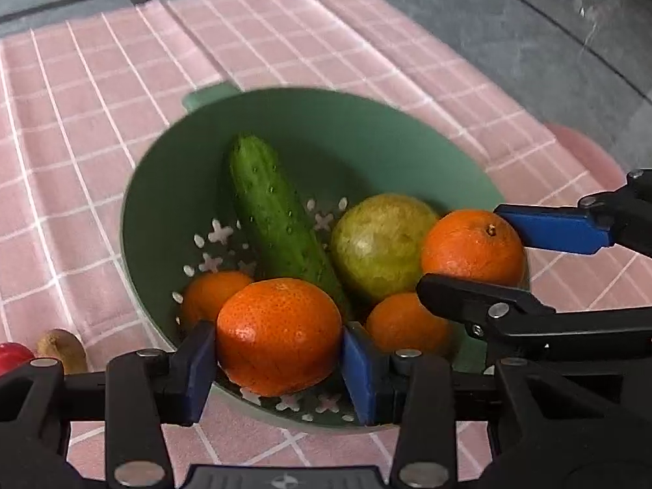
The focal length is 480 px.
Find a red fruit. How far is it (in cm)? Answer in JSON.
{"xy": [1, 359], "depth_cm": 20.0}
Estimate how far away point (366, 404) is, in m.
0.094
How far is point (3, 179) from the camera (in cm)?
29.6
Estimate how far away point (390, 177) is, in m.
0.292
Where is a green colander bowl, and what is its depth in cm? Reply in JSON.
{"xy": [344, 147], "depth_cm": 29.3}
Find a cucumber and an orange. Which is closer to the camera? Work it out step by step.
Cucumber: at (268, 207), depth ≈ 24.7 cm
Orange: at (279, 330), depth ≈ 12.3 cm
Compare the depths: 12.3 < 24.7
Closer: orange
